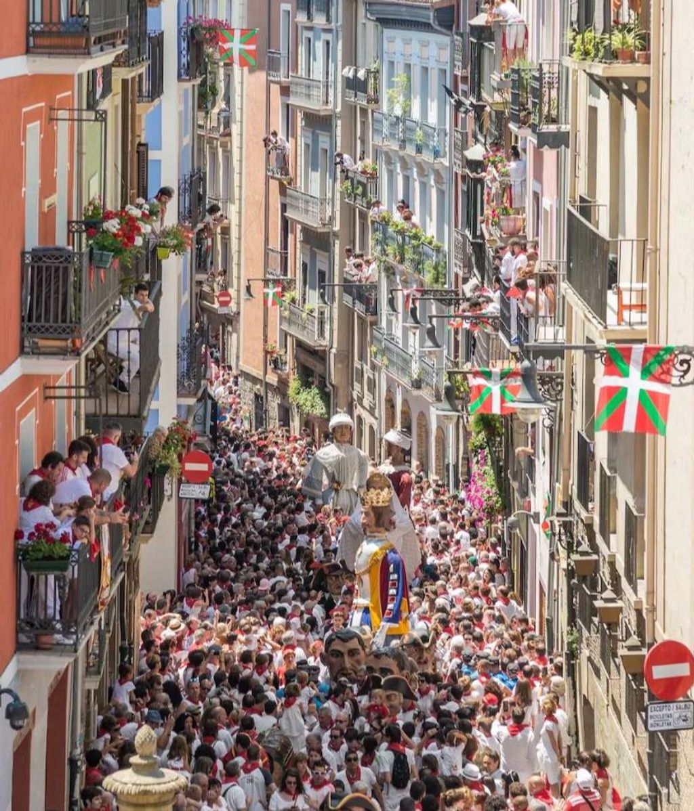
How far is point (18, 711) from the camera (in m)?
21.547
